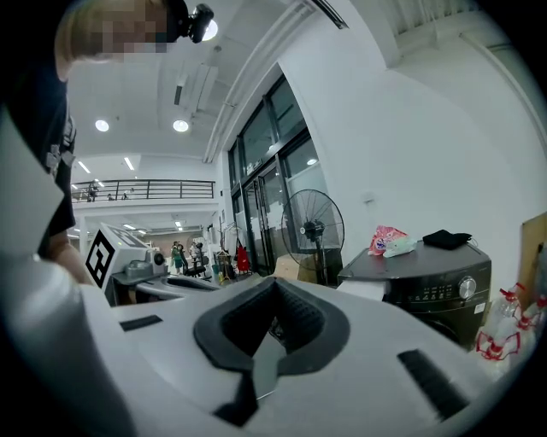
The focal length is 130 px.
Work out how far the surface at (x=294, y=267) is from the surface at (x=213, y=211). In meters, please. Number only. 4.22
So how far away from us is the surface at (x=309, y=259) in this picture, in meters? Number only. 1.60
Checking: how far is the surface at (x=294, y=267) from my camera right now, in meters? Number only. 1.58
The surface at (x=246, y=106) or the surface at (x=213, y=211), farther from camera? surface at (x=213, y=211)
